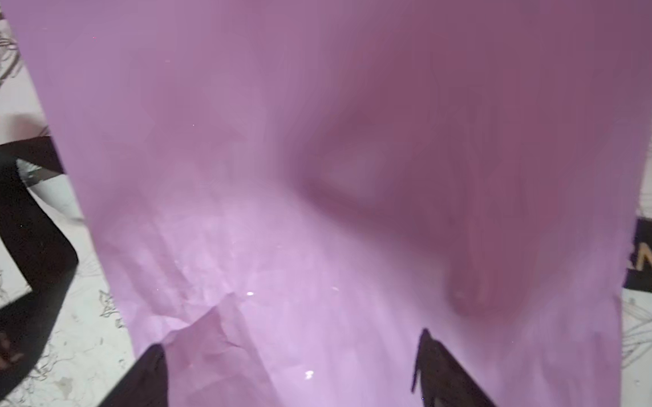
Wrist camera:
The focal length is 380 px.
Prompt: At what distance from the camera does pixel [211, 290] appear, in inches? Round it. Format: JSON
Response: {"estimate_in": 6}

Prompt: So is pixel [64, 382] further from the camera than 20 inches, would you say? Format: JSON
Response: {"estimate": false}

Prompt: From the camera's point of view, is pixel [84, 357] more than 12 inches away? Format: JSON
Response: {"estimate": false}

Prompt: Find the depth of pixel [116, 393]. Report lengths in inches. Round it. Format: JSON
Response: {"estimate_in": 3}

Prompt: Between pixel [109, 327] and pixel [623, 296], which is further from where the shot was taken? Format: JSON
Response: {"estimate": "pixel [109, 327]"}

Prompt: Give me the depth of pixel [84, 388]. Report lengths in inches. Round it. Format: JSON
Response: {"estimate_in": 9}

